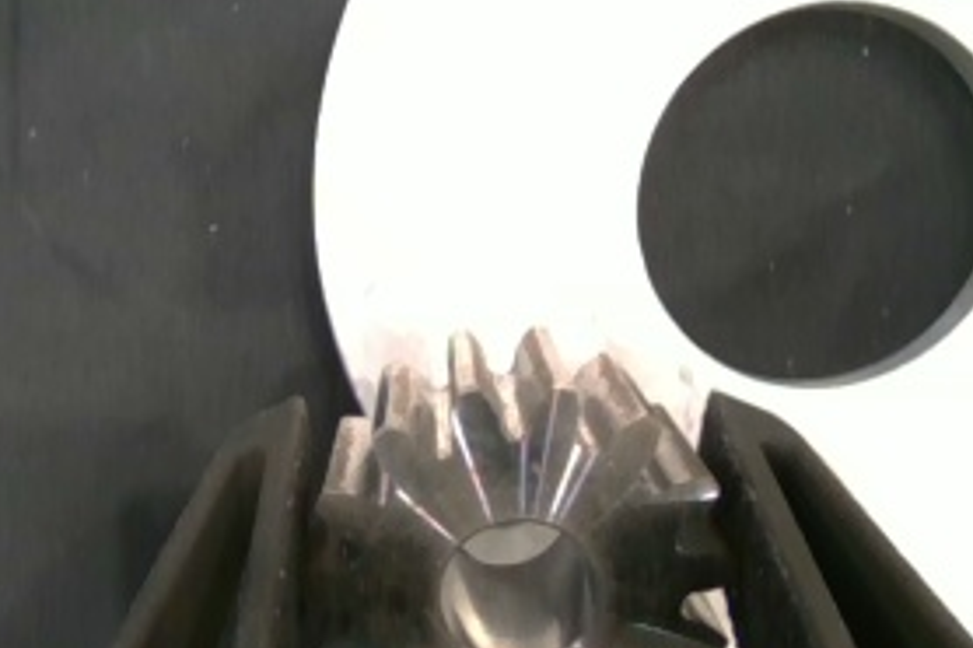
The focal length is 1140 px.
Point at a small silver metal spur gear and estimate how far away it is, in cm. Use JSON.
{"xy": [512, 509], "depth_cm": 11.1}
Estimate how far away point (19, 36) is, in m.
0.159
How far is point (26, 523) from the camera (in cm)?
17.8
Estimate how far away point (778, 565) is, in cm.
9.4
